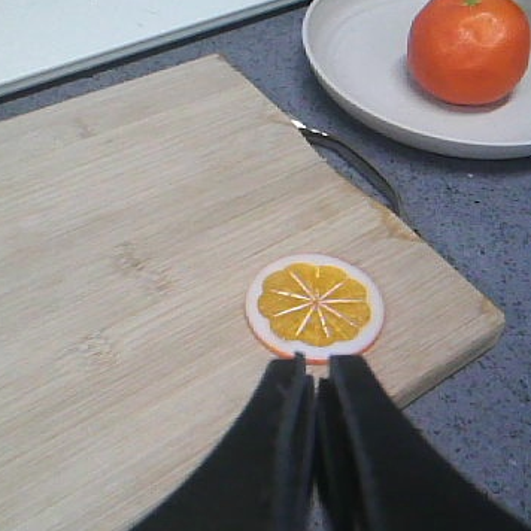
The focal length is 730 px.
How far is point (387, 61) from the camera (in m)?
0.47
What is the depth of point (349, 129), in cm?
42.2
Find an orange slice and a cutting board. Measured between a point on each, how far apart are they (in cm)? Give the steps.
Orange slice: at (312, 305), depth ≈ 30.5 cm
Cutting board: at (48, 349), depth ≈ 29.0 cm
Gap across the image ≈ 10.5 cm
Depth gap = 30.5 − 29.0 = 1.5 cm
Straight-line distance = √(gap across the image² + depth gap²) = √(10.5² + 1.5²) = 10.6 cm
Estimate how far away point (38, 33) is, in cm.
46.3
